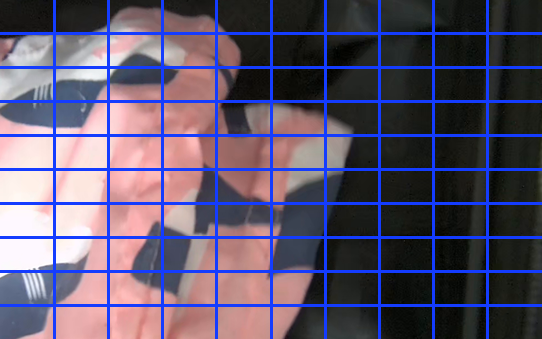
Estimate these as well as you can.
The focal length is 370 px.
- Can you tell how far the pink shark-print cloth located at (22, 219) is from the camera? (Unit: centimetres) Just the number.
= 10.2
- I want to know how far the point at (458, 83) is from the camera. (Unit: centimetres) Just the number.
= 11.6
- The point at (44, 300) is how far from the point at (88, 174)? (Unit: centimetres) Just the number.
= 4.0
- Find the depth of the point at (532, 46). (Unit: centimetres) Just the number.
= 10.5
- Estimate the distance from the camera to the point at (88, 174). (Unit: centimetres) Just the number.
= 9.8
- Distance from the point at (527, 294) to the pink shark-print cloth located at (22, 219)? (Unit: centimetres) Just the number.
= 13.2
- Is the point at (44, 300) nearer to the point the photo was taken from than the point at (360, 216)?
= yes
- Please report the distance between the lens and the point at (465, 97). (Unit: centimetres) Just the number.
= 11.3
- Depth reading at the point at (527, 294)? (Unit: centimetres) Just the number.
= 9.6
